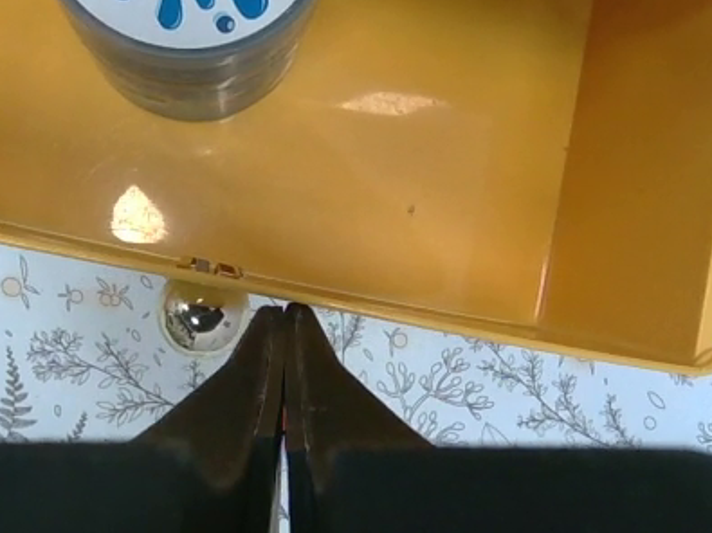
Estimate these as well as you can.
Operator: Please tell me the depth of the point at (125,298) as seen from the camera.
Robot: 30.1 cm, roughly.
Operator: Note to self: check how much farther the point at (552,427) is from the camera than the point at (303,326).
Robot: About 21.5 cm.
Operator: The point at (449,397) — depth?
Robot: Looks like 33.3 cm.
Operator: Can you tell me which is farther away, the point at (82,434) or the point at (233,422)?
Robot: The point at (82,434), I'd say.
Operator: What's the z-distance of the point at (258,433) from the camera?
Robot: Estimated at 8.2 cm.
